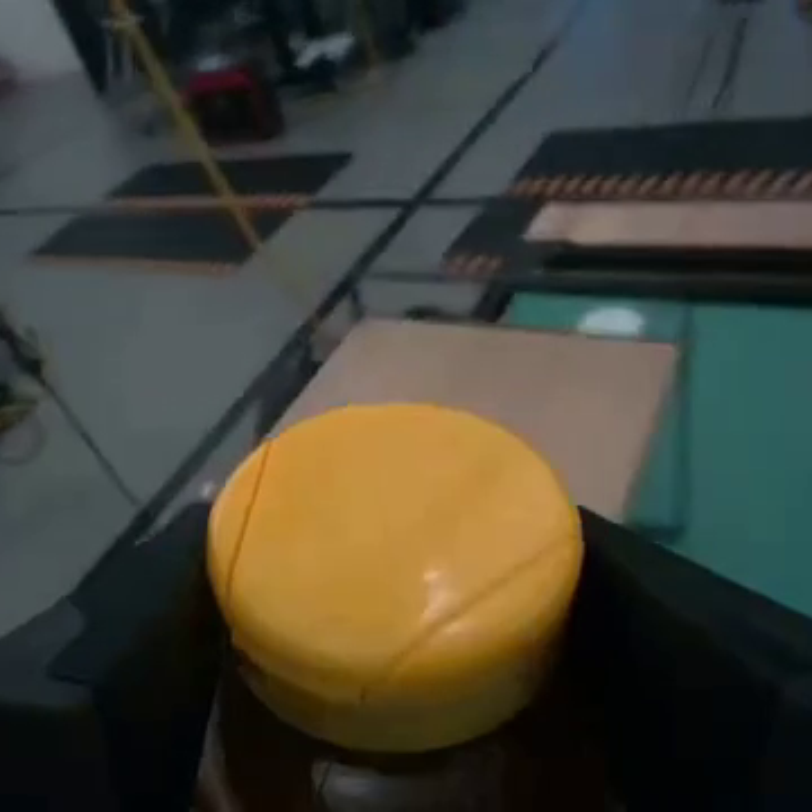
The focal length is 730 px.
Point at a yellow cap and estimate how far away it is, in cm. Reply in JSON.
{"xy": [398, 528], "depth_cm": 8.9}
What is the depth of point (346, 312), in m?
2.343
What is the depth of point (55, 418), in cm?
237.7
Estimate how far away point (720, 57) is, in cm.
290.4
